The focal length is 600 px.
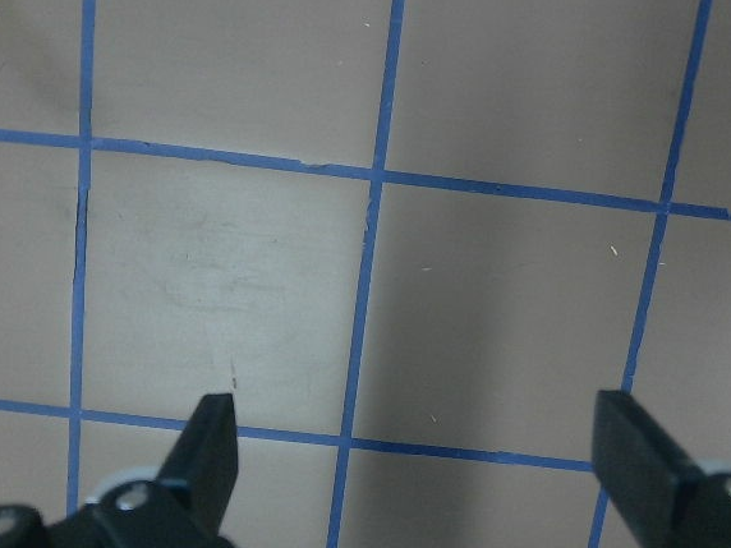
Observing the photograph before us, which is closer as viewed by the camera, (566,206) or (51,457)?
(566,206)

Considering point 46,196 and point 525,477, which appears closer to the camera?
point 46,196

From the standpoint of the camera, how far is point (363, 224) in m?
0.496

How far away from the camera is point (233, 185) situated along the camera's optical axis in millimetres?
490

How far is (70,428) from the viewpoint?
534mm

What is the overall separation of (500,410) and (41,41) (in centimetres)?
48.6

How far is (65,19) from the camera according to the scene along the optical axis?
46.4 cm

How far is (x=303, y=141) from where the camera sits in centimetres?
48.3

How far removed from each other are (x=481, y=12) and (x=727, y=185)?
24.9cm

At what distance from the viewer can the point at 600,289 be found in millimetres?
507

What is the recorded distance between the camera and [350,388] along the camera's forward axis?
526mm

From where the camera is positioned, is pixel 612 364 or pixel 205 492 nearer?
pixel 205 492

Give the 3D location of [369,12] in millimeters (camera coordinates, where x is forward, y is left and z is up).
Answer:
(462, -3, 205)

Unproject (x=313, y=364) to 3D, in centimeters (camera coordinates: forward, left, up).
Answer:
(52.1, 4.5, -7.9)

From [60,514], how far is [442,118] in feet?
1.607

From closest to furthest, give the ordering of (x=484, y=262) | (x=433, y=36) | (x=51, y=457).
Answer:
(x=433, y=36)
(x=484, y=262)
(x=51, y=457)

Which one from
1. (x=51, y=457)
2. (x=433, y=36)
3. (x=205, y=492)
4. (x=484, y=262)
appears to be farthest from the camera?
(x=51, y=457)

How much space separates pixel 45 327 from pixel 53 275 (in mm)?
47

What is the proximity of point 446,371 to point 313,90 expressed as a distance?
10.30 inches

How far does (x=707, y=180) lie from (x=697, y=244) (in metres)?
0.054

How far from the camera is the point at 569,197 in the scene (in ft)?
1.612

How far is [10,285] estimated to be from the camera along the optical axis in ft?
1.665

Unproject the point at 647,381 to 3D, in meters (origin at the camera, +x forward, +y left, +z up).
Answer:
(0.524, -0.247, -0.094)
